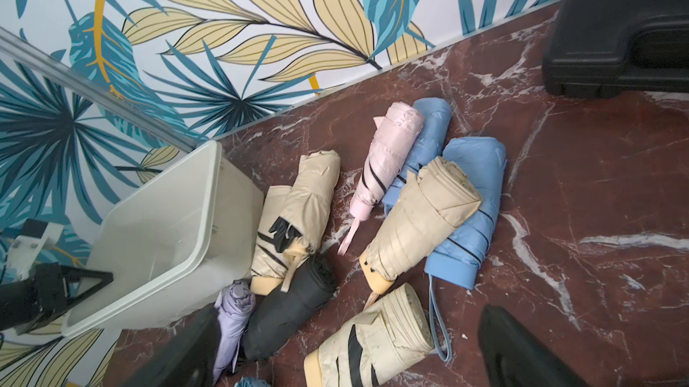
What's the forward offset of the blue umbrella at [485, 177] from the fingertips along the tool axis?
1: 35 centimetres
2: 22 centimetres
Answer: 2
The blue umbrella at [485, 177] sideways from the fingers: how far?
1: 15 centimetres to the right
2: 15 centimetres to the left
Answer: 1
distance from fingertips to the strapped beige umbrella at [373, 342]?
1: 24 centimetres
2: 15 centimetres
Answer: 1
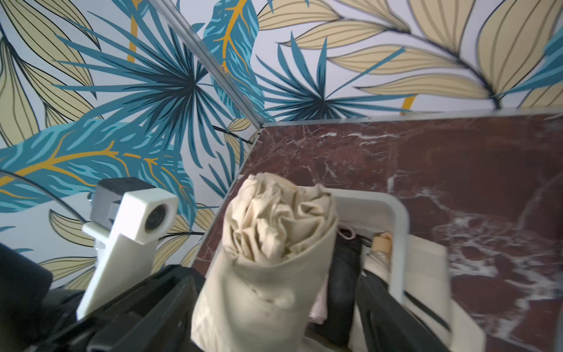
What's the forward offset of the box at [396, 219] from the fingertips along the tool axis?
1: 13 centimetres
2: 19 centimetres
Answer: 1
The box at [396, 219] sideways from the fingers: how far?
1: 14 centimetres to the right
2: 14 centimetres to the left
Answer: 1
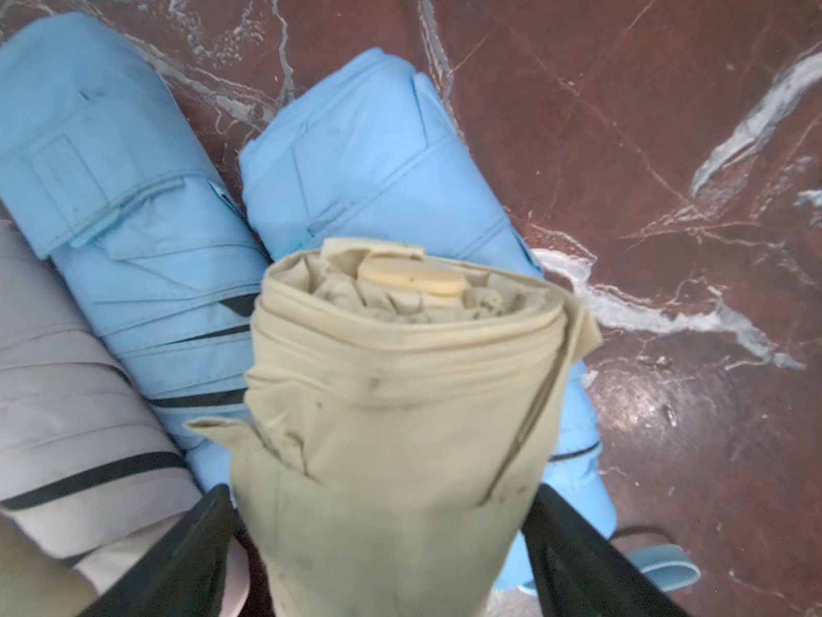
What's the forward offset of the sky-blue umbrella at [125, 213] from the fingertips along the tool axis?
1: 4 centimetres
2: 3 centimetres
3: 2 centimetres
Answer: 1
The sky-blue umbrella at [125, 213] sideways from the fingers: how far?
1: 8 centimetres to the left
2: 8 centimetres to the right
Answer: 1
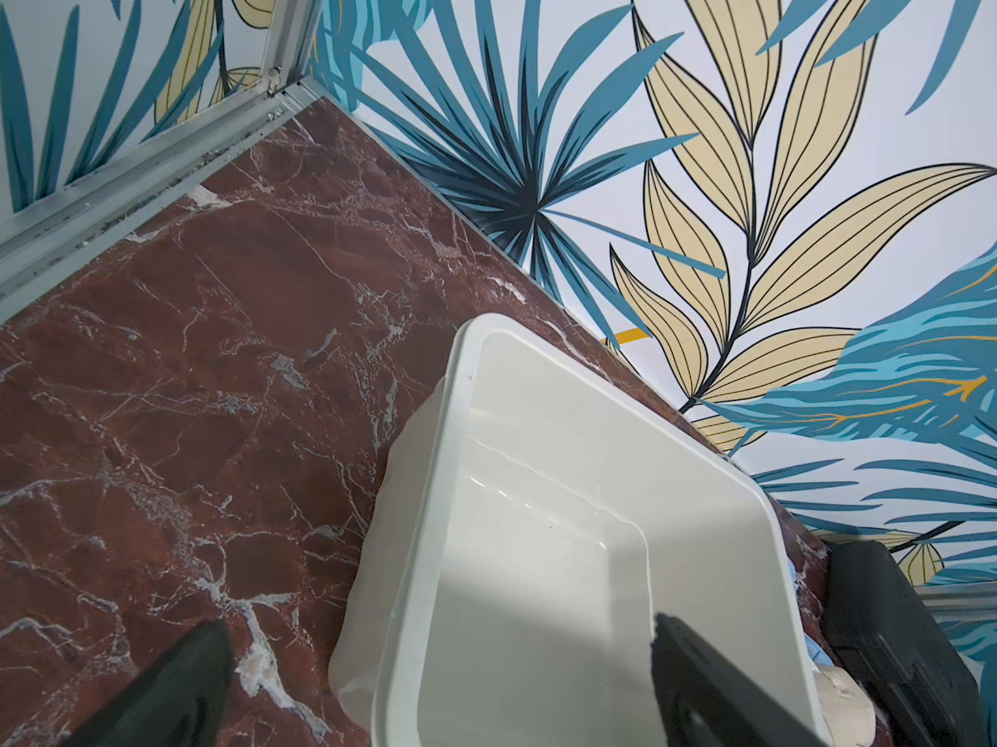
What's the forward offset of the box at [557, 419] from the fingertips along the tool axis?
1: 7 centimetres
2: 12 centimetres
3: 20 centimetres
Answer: 3
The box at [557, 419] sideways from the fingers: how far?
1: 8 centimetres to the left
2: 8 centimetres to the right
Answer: 2
